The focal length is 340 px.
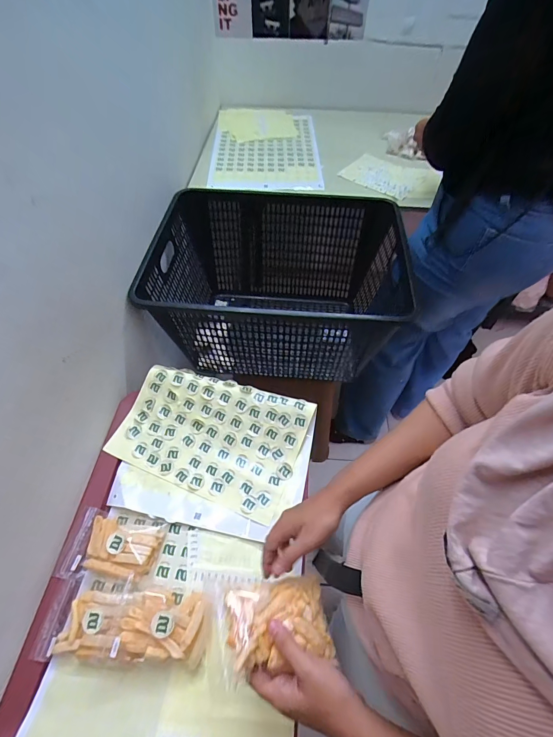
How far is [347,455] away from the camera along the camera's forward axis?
1335mm

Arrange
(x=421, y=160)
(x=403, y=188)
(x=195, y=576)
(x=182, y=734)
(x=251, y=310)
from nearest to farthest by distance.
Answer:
(x=182, y=734) → (x=195, y=576) → (x=251, y=310) → (x=403, y=188) → (x=421, y=160)

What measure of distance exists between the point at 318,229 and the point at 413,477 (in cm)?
79.0

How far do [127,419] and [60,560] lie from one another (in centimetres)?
23.8

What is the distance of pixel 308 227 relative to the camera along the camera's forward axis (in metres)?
0.96

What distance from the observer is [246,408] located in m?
0.63

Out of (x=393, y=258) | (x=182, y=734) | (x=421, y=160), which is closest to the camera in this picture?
(x=182, y=734)

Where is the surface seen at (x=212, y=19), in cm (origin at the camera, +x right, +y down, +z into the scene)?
(-21.5, -117.1, 114.6)

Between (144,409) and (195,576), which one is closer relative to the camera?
(195,576)

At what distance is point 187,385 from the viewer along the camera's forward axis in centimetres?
65.8

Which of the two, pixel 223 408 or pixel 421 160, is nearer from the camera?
pixel 223 408

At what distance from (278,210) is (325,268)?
22.2 cm

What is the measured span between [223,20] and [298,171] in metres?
0.62

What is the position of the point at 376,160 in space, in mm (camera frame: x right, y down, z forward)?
(309, -645, 1058)

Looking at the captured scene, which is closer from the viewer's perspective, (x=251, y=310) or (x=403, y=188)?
(x=251, y=310)

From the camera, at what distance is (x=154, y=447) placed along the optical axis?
0.62m

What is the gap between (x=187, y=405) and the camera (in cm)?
64.7

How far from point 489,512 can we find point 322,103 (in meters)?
2.04

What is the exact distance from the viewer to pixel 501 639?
0.17 meters

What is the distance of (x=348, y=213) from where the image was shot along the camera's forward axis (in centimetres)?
90.7

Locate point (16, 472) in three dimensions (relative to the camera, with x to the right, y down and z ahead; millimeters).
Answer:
(-738, 296, 971)

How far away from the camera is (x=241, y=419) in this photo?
631mm

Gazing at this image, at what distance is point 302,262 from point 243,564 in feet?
2.73
